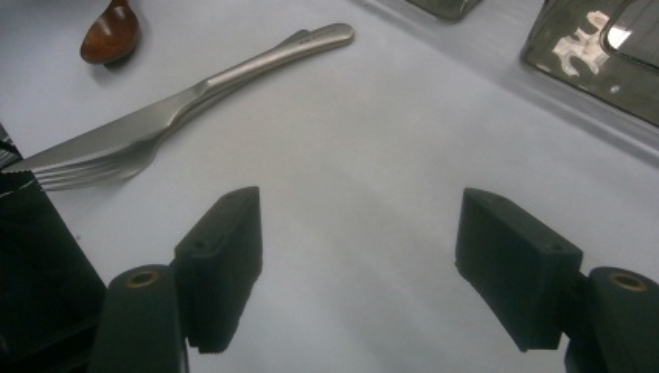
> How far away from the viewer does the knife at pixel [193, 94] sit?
about 215 millimeters
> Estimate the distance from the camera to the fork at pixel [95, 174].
about 202 millimeters
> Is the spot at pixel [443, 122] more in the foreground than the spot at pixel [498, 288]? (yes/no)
no
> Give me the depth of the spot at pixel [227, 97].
about 228 millimeters
